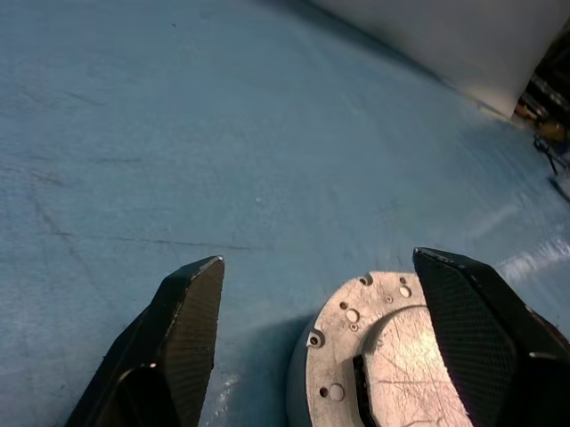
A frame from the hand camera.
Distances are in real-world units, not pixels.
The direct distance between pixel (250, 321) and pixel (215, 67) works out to 194 millimeters.
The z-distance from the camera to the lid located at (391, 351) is 132 millimeters.
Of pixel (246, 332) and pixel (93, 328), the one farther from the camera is pixel (246, 332).
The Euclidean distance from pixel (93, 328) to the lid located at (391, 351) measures 107 millimeters.
